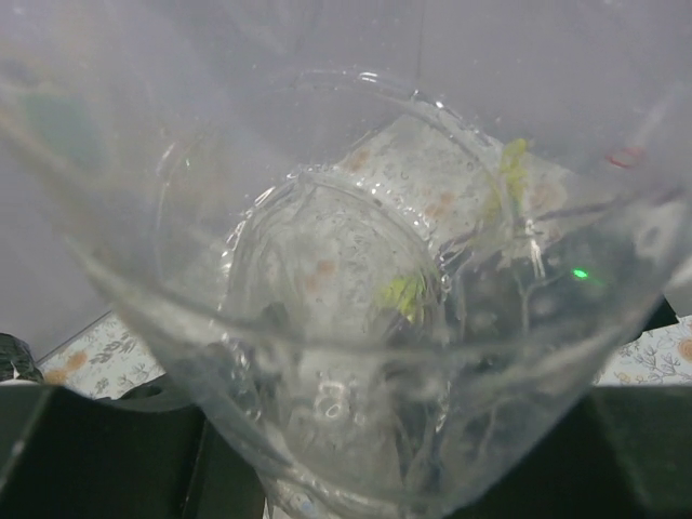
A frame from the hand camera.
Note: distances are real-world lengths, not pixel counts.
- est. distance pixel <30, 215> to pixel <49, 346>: 21.5 centimetres
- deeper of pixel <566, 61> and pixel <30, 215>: Pixel <566, 61>
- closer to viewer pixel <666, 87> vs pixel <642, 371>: Pixel <642, 371>
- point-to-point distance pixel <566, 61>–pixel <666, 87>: 14.8 centimetres
